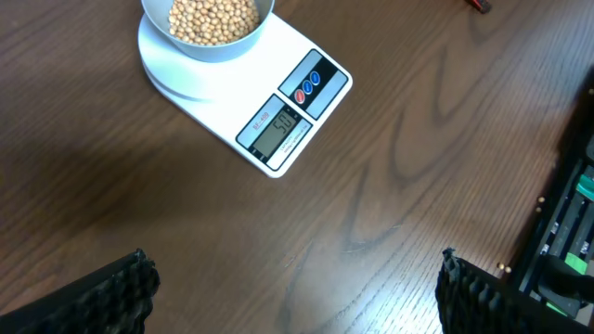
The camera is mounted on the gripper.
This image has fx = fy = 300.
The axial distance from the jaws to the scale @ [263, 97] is 25.4cm.
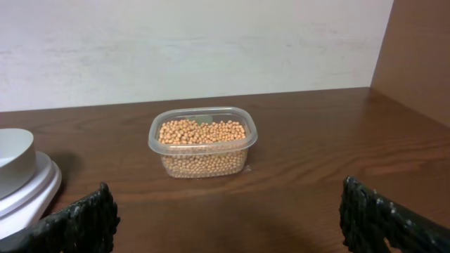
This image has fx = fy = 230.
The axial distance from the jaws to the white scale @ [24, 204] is 13.9cm.
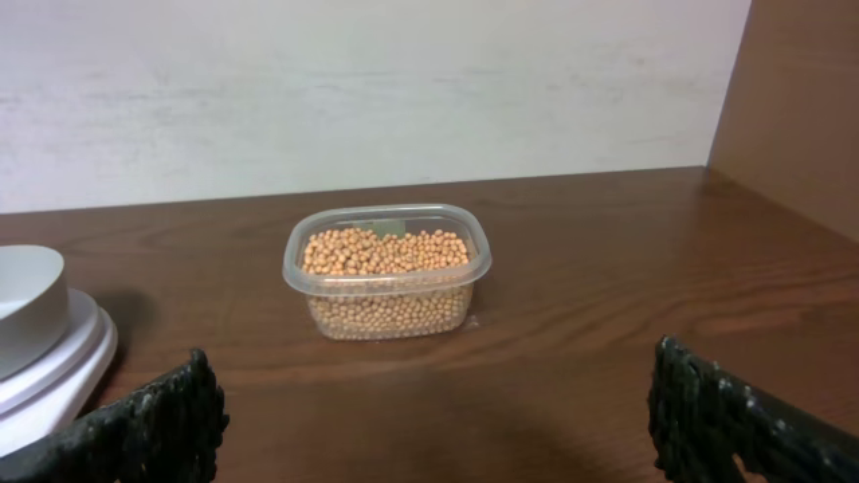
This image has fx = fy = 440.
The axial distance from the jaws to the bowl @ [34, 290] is 16.8cm.
